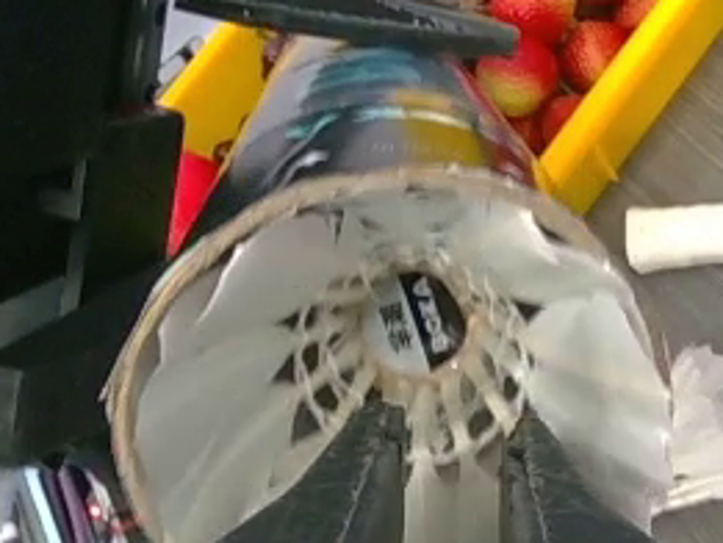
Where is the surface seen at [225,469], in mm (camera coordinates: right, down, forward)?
(-17, 26, 142)

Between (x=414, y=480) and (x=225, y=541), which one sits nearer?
(x=225, y=541)

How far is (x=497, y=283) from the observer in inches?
5.34

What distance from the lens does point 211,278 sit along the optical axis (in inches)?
5.01

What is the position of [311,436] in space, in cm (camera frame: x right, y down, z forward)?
(-0.6, 2.2, 14.7)

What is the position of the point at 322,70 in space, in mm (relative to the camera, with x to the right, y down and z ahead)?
(-7, -39, 214)

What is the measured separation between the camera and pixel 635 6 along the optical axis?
51.3 centimetres

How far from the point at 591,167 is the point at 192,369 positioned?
0.382 meters

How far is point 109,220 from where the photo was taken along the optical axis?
0.830ft

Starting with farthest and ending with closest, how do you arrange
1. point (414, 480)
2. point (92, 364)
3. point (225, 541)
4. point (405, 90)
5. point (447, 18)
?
point (447, 18) → point (92, 364) → point (405, 90) → point (414, 480) → point (225, 541)

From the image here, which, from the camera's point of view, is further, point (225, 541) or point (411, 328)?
point (411, 328)

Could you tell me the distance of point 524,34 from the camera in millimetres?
505

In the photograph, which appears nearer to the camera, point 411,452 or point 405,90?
point 411,452

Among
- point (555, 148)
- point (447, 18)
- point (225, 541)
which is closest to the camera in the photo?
point (225, 541)

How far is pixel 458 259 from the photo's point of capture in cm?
13.5

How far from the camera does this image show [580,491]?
11.0 cm

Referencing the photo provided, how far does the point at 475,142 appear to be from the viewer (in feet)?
0.502

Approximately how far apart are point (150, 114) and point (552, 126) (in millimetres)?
275

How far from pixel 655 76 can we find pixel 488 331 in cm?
38.5

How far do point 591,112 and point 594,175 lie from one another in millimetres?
40

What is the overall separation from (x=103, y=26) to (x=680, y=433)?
0.268 meters

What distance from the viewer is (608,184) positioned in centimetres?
51.7

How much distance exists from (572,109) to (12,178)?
1.103ft
